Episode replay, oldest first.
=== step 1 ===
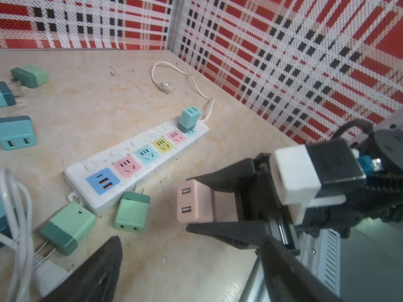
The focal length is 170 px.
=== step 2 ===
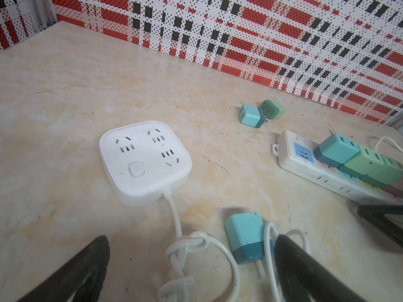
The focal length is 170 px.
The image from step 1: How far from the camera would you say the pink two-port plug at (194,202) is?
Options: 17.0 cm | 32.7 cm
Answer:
17.0 cm
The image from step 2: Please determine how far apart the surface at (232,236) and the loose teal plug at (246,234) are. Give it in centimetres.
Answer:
1.5 cm
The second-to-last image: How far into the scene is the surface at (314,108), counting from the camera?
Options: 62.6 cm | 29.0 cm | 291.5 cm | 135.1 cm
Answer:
62.6 cm
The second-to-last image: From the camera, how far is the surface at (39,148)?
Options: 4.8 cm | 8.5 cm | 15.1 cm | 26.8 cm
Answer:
26.8 cm
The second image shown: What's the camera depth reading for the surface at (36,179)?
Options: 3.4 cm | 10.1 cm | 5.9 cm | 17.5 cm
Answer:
17.5 cm
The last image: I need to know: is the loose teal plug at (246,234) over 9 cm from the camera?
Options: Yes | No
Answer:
Yes
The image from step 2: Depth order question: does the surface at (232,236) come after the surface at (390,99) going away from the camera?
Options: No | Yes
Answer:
No
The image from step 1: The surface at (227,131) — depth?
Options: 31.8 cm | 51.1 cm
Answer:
51.1 cm
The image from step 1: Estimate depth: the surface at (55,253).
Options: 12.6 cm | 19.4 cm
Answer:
19.4 cm
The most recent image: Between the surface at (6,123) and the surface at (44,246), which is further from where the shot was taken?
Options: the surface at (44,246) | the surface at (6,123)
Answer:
the surface at (6,123)
